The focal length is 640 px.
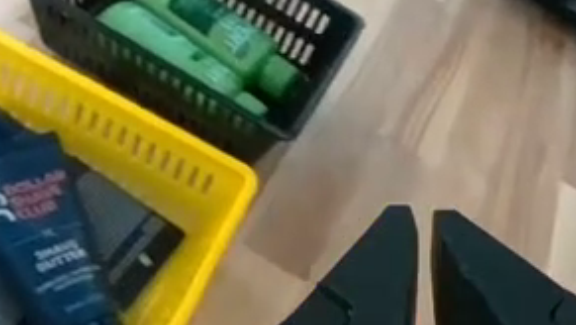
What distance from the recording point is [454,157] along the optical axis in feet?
1.36

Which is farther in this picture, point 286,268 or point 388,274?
point 286,268

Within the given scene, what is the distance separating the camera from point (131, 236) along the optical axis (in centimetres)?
29.9

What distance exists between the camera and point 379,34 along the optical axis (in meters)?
0.46

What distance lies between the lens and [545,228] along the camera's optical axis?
1.336 ft

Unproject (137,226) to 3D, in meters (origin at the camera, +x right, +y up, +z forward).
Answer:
(-0.067, -0.029, 0.303)

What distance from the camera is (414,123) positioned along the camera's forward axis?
0.42 m

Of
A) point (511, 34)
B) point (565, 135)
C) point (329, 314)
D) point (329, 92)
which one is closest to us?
point (329, 314)

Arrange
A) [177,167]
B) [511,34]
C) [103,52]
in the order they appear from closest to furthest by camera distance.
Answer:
[177,167]
[103,52]
[511,34]

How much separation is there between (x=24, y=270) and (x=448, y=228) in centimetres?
20.7

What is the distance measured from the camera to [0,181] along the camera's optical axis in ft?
0.89

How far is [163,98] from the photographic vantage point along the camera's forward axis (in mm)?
337

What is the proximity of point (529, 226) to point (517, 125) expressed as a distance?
0.09 meters

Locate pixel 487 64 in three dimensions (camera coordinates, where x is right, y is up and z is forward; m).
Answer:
(0.157, 0.077, 0.488)

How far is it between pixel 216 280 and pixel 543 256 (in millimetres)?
209

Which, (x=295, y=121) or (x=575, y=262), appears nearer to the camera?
(x=295, y=121)

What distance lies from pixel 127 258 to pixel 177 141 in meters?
0.06

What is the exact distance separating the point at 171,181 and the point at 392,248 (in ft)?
0.73

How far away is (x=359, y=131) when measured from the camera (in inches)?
15.78

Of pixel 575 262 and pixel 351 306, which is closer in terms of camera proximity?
pixel 351 306

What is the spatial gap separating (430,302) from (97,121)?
19.4 centimetres

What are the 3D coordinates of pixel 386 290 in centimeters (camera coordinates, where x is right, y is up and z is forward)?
(1.2, -1.5, 7.5)

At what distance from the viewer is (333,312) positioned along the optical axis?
70 mm
